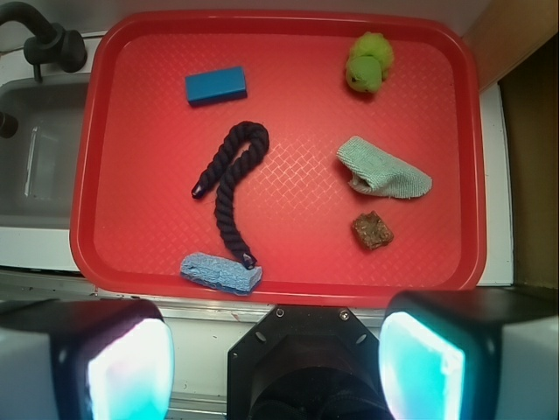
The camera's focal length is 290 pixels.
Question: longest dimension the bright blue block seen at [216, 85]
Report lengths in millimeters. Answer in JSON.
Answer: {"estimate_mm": 61}

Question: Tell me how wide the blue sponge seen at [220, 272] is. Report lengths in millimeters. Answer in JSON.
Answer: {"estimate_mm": 28}

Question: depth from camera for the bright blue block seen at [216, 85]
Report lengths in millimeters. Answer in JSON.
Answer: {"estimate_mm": 289}

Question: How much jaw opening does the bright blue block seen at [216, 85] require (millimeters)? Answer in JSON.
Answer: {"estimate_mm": 32}

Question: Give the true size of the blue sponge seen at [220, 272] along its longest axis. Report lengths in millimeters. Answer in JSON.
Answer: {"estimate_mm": 73}

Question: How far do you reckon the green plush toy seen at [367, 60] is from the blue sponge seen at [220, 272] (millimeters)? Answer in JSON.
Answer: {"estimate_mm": 247}

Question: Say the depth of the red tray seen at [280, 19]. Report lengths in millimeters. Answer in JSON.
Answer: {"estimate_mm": 291}

